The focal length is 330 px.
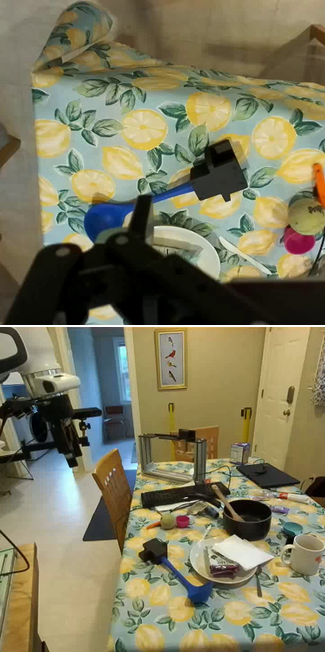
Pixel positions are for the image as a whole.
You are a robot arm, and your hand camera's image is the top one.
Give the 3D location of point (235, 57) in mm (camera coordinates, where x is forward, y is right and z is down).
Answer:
(1249, 276, -400)

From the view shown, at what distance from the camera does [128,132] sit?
56.9 centimetres

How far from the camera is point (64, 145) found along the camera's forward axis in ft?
1.913

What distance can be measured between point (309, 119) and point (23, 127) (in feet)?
3.867

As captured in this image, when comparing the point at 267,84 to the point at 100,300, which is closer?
the point at 100,300

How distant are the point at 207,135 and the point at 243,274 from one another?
1.116ft

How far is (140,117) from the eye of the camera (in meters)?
0.555

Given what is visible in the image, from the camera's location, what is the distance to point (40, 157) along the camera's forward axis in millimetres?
596

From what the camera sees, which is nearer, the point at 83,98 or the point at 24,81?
the point at 83,98

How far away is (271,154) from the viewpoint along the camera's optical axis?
57.7 cm

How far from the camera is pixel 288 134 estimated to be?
55.8cm

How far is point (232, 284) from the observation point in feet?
0.311

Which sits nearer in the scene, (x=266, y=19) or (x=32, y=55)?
(x=266, y=19)

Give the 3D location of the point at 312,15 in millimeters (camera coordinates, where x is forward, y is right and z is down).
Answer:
(1165, 540, -529)

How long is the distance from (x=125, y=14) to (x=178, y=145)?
2.694 ft

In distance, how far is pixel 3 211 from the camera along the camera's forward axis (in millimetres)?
1604

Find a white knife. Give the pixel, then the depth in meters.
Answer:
[245, 256], 0.687 meters

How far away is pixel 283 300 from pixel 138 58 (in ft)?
2.280
